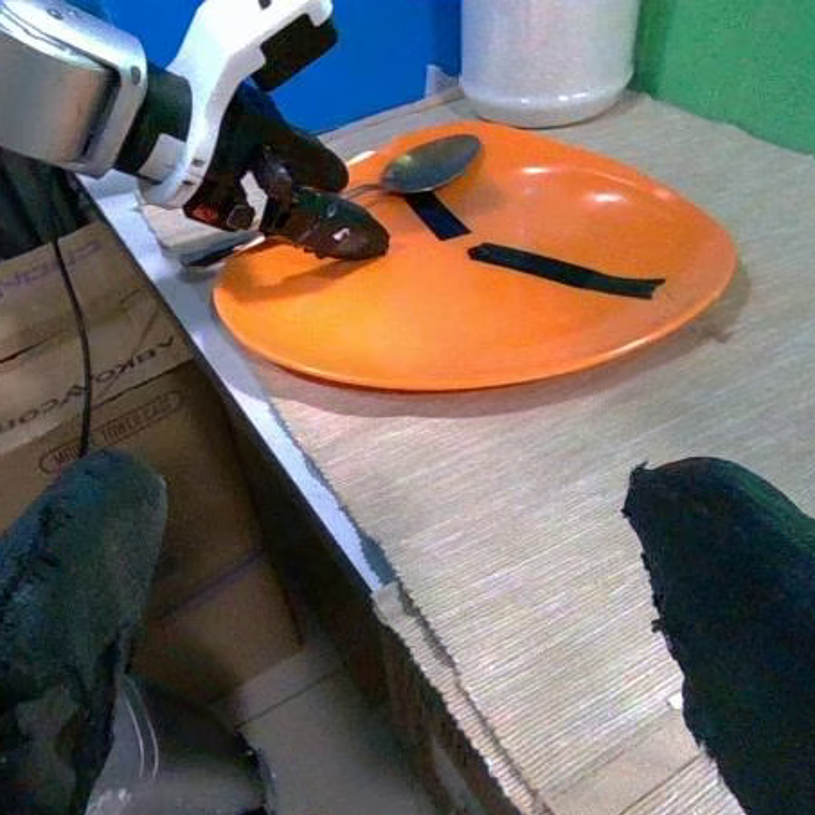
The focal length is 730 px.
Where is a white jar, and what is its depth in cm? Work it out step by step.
Pixel: (542, 62)
Edges: (463, 63), (632, 63)
Size in the image = 632 − 463 = 169 px
Real size ≈ 11.0 cm
Distance from the camera = focal length × real size ÷ size in the image = 730 × 11.0 ÷ 169 = 47.5 cm
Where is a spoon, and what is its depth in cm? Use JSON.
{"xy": [434, 162], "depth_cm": 42.8}
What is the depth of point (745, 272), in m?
0.343
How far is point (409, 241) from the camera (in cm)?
39.0
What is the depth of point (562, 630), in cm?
22.8
